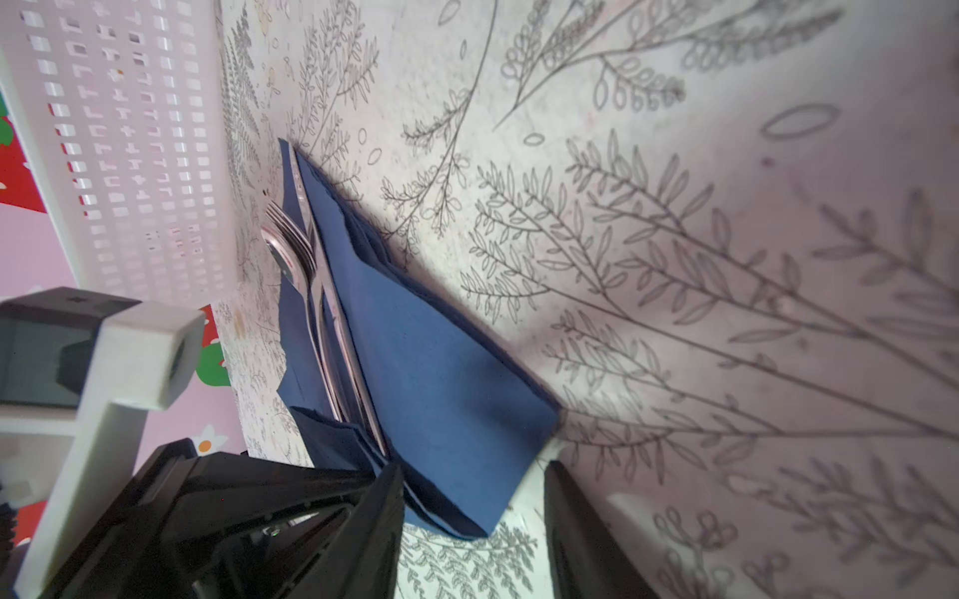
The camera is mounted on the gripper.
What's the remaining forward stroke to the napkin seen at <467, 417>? 2.2 cm along the approach axis.
